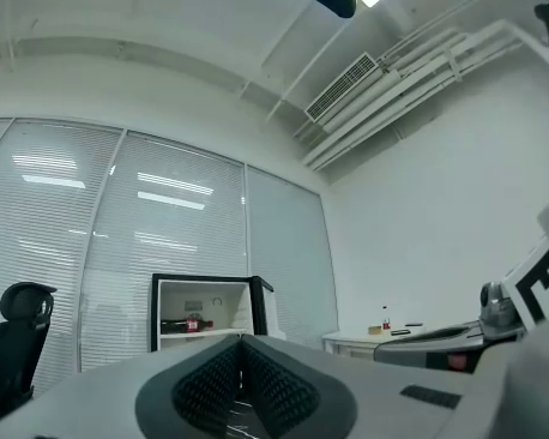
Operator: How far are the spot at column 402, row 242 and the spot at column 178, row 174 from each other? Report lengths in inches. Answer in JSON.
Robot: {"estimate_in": 82.9}
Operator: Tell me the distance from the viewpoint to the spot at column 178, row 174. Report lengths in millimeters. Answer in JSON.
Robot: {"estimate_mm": 1280}
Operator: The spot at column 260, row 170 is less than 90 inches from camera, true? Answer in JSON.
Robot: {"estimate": true}
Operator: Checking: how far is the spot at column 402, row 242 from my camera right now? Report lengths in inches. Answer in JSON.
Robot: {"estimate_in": 65.1}
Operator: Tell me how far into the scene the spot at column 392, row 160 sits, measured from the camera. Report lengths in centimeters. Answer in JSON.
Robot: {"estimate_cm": 196.8}
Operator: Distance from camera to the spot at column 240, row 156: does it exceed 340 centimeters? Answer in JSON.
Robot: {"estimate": false}
